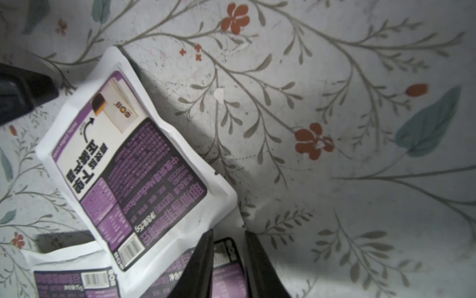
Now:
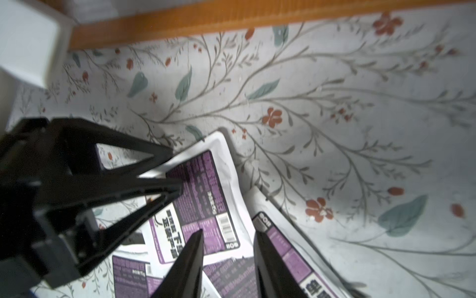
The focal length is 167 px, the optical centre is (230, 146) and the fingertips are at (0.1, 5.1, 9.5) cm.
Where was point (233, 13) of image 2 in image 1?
out of view
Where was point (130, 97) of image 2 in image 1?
[27, 34]
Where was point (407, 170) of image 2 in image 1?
[431, 55]
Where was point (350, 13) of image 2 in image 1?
out of view
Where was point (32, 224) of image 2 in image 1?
out of view
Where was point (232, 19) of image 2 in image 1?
out of view
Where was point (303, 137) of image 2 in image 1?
[282, 39]
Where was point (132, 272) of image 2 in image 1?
[64, 289]
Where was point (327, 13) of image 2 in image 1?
out of view
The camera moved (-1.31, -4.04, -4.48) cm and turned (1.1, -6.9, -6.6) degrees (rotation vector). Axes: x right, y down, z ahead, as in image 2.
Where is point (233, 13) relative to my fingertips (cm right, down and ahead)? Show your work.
Same point in image 1: out of view, so can't triangulate
Estimated depth ≈ 11.9 cm
Right of the camera ≈ 0.2 cm
Down from the camera ≈ -8.8 cm
Offset = (right, down, depth) - fingertips = (0.2, -8.8, 11.9) - (0.1, 5.1, 9.5) = (0.1, -13.9, 2.4) cm
Between the fingers? no
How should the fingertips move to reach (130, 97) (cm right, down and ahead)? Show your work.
Same point in image 1: (27, 34)
Lens distortion: small
Without the rotation = (27, 34) rotated by (-1.1, 6.9, 6.6) degrees = (84, 33)
Parallax in y = 33 - 97 = -64 px
Pixels from centre = 33 - 146 = -113 px
Depth = (focal length × move down - pixels from centre × move ahead) / parallax = (167 × (-4.04) - (-113) × (-4.48)) / (-64) = (-674.68 - 506.24) / (-64) = -1180.92 / (-64) = 18.5 cm
Right of the camera ≈ -11.2 cm
Down from the camera ≈ -5.0 cm
Offset = (right, down, depth) - fingertips = (-11.2, -5.0, 18.5) - (0.1, 5.1, 9.5) = (-11.3, -10.1, 9.0) cm
Between the fingers? no
